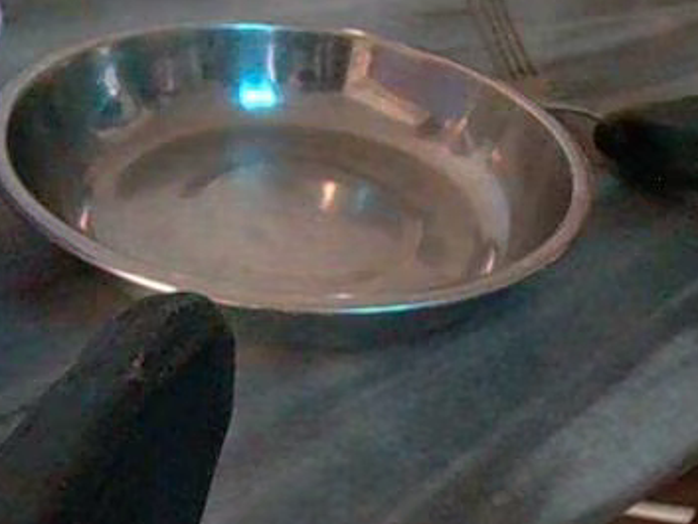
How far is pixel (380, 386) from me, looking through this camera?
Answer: 7.3 inches
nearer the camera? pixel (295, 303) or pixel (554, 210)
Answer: Pixel (295, 303)
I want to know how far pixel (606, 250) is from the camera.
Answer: 9.6 inches
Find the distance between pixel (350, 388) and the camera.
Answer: 7.2 inches
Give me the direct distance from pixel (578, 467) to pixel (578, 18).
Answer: 12.9 inches
